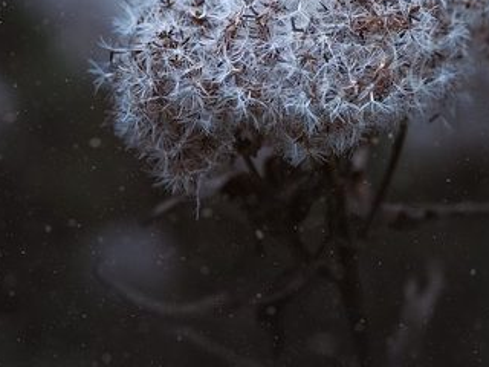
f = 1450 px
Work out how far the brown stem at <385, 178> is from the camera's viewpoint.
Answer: approx. 26 cm
